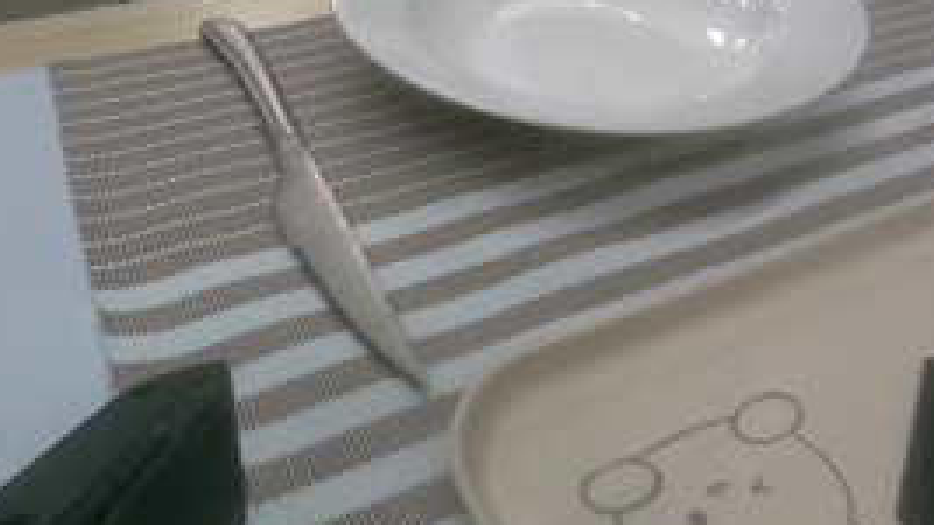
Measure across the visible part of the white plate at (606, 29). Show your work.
Physical size ≈ 19.4 cm
Edges: (348, 29), (865, 29)
Apparent size = 865 − 348 = 517 px
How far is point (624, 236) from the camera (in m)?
0.254
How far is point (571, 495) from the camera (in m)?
0.186
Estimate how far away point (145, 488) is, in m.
0.071
